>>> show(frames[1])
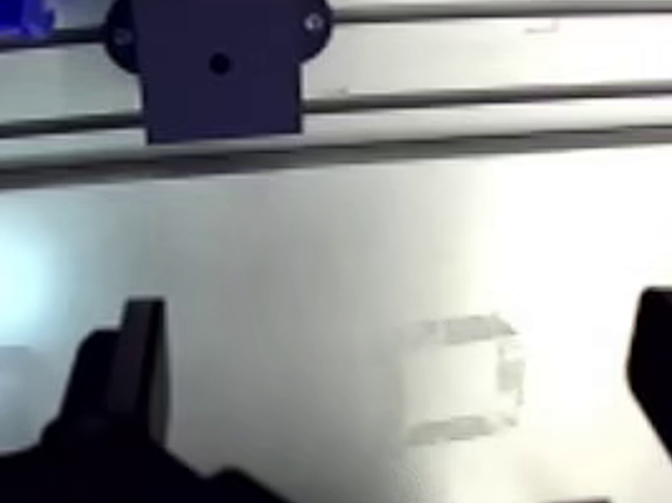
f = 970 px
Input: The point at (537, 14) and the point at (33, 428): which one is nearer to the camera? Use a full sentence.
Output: Weighing the point at (537, 14) against the point at (33, 428) for camera distance, the nearer is the point at (537, 14).
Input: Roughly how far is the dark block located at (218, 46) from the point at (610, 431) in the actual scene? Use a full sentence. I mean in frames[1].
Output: The dark block located at (218, 46) and the point at (610, 431) sit about 15.8 in from each other.
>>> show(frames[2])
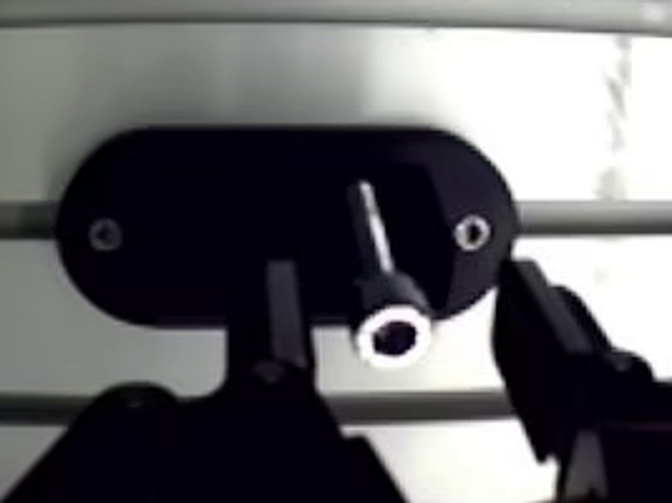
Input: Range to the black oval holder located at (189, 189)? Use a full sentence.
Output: The black oval holder located at (189, 189) has a depth from the camera of 8.3 in.
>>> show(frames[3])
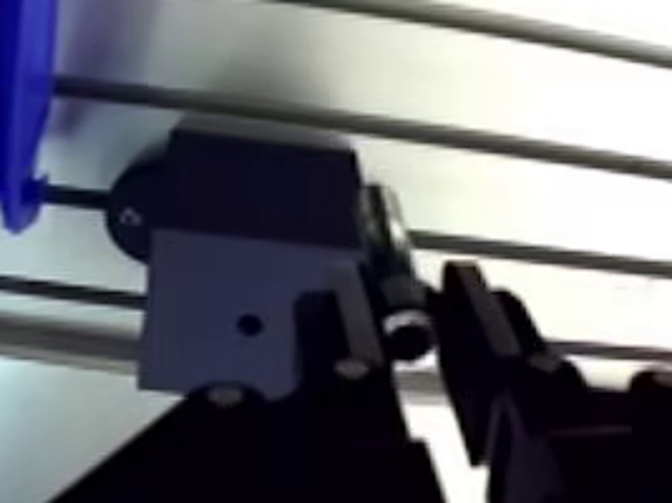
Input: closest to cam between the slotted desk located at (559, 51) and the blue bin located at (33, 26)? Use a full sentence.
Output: Checking the slotted desk located at (559, 51) against the blue bin located at (33, 26), the one with less depth is the blue bin.
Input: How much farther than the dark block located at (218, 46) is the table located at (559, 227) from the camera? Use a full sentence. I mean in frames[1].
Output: Measured from the camera, the table located at (559, 227) sits behind the dark block located at (218, 46) by 5.5 in.
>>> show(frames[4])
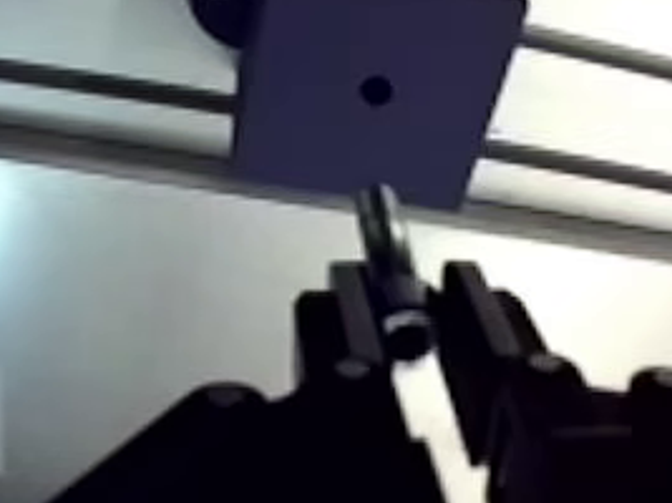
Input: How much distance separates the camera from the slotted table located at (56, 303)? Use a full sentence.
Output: Seen from the camera, the slotted table located at (56, 303) lies at a depth of 15.6 in.
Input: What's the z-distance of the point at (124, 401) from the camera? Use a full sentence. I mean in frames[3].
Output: The distance from the camera to the point at (124, 401) is 17.1 in.
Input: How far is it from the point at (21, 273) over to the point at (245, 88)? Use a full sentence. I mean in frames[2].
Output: The point at (245, 88) lies at a distance from the point at (21, 273) of about 2.7 in.
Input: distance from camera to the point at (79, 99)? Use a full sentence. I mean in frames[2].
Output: Relative to the camera, the point at (79, 99) sits at a depth of 8.2 in.
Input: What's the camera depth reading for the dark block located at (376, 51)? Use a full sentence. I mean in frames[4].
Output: From where the picture was taken, the dark block located at (376, 51) is about 10.7 in away.
